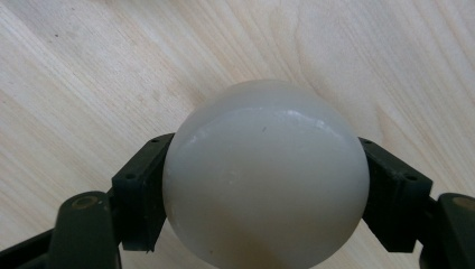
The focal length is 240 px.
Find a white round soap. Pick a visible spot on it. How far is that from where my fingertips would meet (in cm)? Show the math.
Where the fingertips would meet: pixel (256, 148), depth ≈ 11.2 cm
White round soap: pixel (266, 176), depth ≈ 7.0 cm
Ahead = object depth − fingertip depth = 7.0 − 11.2 = -4.2 cm
Right of the fingertips ≈ -0.1 cm
Down from the fingertips ≈ 0.6 cm
Total distance = √(ahead² + right² + down²) = √((-4.2)² + (-0.1)² + 0.6²) = 4.2 cm
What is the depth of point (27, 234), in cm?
16.2
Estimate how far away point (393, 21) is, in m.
0.123
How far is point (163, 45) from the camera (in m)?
0.126
